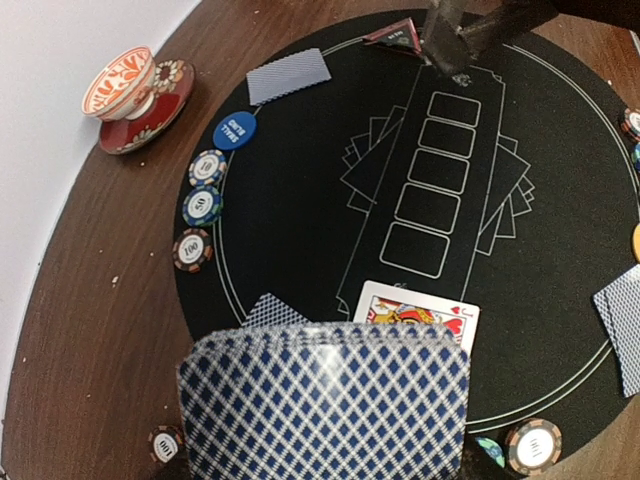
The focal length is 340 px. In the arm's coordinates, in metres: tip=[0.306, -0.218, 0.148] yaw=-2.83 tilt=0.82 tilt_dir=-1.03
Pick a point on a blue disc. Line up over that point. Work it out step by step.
Blue disc: at (234, 132)
Where the gripper would land: (332, 424)
Offset right in the picture ≈ -0.130 m
Offset up in the picture ≈ 0.237 m
Picture right, in the arm's axes = (cos(yaw), sin(yaw)) = (cos(-2.83), sin(-2.83)) = (-0.952, -0.307)
Picture up, in the arm's axes = (-sin(yaw), cos(yaw)) = (0.307, -0.952)
Move = offset right × picture right + offset up × picture up = -0.130 × (-0.952, -0.307) + 0.237 × (0.307, -0.952) = (0.197, -0.186) m
Goal = tip + move = (0.306, -0.218) + (0.197, -0.186) = (0.503, -0.404) m
Distance to move = √(0.197² + (-0.186)²) = 0.271 m
Lined up before moving (within 0.02 m)? 0.271 ≥ 0.02, so no
